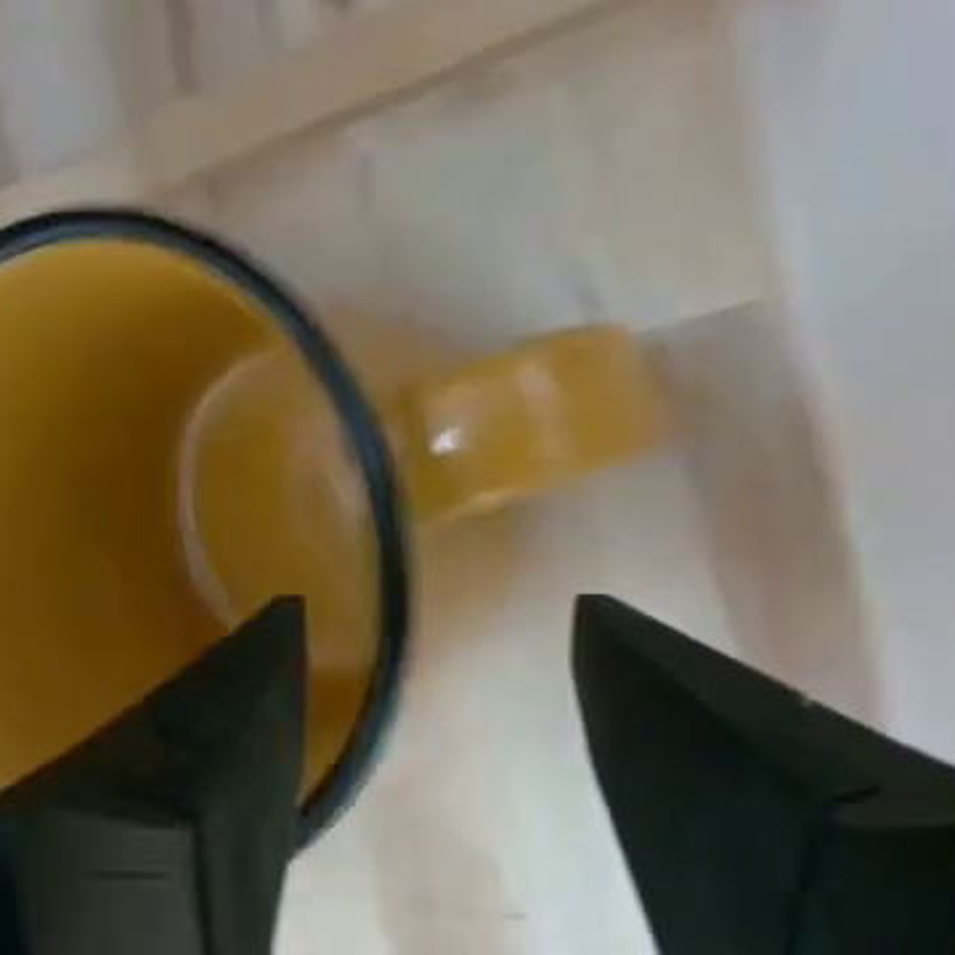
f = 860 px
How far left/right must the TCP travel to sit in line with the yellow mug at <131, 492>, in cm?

left 6.7 cm

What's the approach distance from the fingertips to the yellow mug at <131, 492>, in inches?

3.9 in

